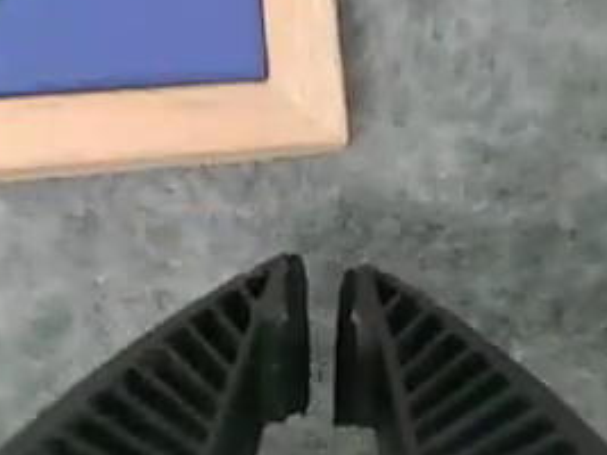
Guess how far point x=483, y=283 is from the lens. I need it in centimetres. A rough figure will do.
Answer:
15 centimeters
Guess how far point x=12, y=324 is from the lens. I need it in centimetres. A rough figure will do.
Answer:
15 centimeters
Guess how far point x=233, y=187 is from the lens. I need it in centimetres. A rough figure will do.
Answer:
15 centimeters
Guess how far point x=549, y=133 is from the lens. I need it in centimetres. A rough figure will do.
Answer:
15 centimeters
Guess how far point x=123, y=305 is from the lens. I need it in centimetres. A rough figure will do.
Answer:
15 centimeters
